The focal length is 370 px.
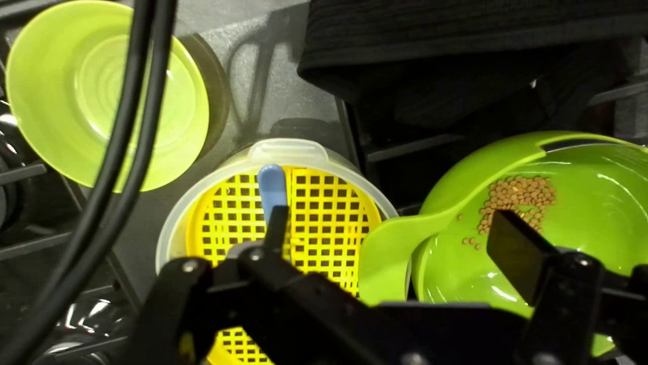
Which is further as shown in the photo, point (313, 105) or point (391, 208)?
point (313, 105)

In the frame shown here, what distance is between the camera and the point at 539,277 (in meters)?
0.13

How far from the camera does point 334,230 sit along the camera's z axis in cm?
30.6

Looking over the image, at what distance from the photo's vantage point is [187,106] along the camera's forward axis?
11.07 inches

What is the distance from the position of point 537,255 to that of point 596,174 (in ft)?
0.67

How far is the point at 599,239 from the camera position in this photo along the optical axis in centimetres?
30.4

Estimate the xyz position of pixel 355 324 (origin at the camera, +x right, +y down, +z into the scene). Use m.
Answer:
(0.007, 0.030, 0.079)

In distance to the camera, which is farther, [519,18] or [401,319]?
[519,18]

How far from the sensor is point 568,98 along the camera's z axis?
0.28 meters

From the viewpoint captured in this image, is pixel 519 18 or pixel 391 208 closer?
pixel 519 18

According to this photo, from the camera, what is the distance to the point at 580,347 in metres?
0.07

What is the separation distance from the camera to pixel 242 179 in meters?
0.29

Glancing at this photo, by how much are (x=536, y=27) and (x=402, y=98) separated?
0.08 meters

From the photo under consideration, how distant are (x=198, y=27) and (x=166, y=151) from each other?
95 millimetres

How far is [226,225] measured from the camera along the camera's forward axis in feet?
0.99

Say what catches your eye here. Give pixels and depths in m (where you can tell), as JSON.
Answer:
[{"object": "yellow strainer", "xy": [329, 218], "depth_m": 0.306}, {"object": "light green bowl", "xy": [55, 76], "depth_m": 0.256}, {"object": "clear tub", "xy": [177, 218]}, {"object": "black cloth", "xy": [430, 55], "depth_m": 0.193}, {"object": "bright green bowl", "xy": [581, 202], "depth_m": 0.305}, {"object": "blue utensil", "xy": [272, 187], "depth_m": 0.236}]

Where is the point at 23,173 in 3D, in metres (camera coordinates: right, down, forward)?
(-0.227, -0.007, 0.280)

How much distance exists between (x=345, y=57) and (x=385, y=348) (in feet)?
0.58
